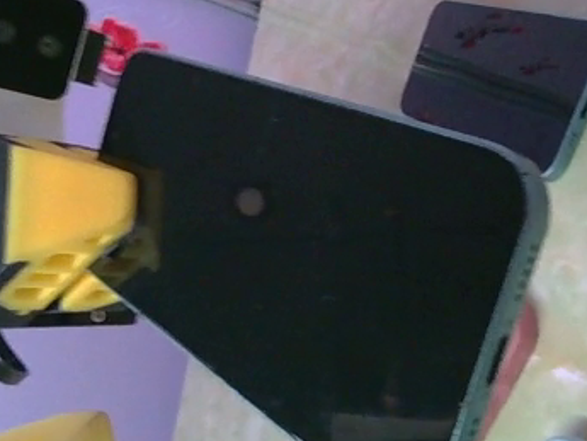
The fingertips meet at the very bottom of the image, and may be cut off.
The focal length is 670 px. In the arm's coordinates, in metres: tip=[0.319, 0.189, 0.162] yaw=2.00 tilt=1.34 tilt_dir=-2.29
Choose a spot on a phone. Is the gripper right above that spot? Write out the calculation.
Phone: at (341, 257)
Going straight down, the gripper lands: right of the picture
Error right in the picture ≈ -0.020 m
Error up in the picture ≈ 0.042 m
Picture right, in the arm's axes = (cos(yaw), sin(yaw)) = (cos(2.00), sin(2.00)) = (-0.416, 0.909)
Picture up, in the arm's axes = (-sin(yaw), cos(yaw)) = (-0.909, -0.416)
Move = error right × picture right + error up × picture up = -0.020 × (-0.416, 0.909) + 0.042 × (-0.909, -0.416) = (-0.030, -0.036) m
Goal = tip + move = (0.319, 0.189) + (-0.030, -0.036) = (0.289, 0.153) m
Length of the move = √((-0.030)² + (-0.036)²) = 0.047 m
Lined up (within 0.02 m)? 0.047 ≥ 0.02, so no
